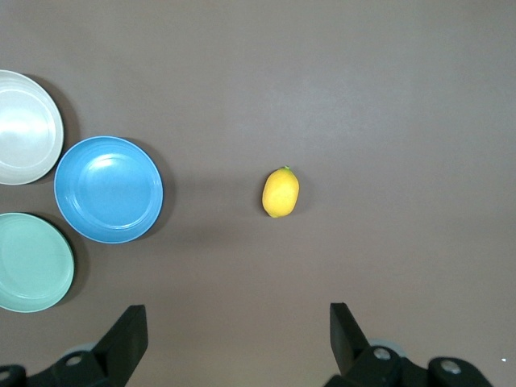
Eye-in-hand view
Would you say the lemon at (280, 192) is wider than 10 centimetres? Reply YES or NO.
NO
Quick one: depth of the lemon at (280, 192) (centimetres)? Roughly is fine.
51
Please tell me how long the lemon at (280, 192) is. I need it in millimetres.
91
